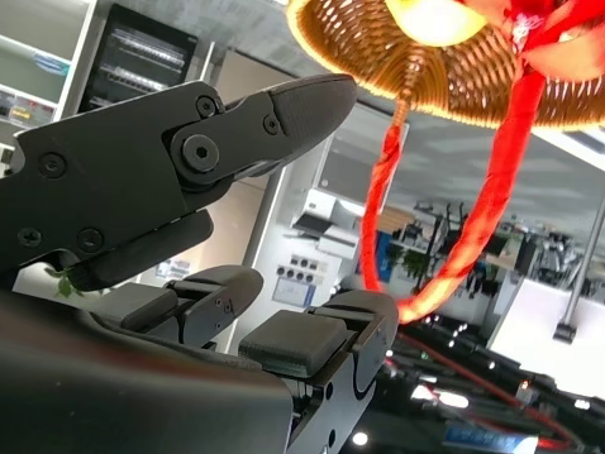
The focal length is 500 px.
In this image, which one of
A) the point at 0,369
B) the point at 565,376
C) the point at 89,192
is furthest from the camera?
the point at 565,376

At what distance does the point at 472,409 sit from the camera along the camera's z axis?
4.538 m

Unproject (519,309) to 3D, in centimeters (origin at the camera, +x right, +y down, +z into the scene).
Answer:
(71.9, 27.3, 165.1)

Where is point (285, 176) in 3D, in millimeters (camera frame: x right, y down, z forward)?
(-124, -363, 3615)

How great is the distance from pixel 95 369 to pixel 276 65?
364.1 cm

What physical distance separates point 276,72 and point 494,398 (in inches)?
141.50

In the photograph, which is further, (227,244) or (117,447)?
(227,244)

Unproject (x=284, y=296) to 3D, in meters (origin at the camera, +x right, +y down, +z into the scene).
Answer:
(-0.131, 0.495, 3.545)

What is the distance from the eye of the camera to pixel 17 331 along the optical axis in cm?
6.3

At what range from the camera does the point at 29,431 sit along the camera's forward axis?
5.9 cm

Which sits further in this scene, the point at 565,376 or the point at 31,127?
the point at 31,127

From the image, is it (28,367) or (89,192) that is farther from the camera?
(89,192)

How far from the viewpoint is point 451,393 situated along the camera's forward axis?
461.9 centimetres

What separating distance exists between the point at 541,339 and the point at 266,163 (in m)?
1.675

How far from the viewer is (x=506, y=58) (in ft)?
1.000

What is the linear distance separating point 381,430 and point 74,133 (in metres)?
4.055

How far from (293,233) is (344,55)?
10.615ft

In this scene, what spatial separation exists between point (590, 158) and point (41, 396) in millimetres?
692

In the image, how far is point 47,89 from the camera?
3.304 m

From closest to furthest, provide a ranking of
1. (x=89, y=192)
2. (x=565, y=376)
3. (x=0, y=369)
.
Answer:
(x=0, y=369) < (x=89, y=192) < (x=565, y=376)

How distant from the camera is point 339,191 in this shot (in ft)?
11.427

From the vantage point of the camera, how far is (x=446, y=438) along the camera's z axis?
3923 mm

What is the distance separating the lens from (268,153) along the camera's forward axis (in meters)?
0.111
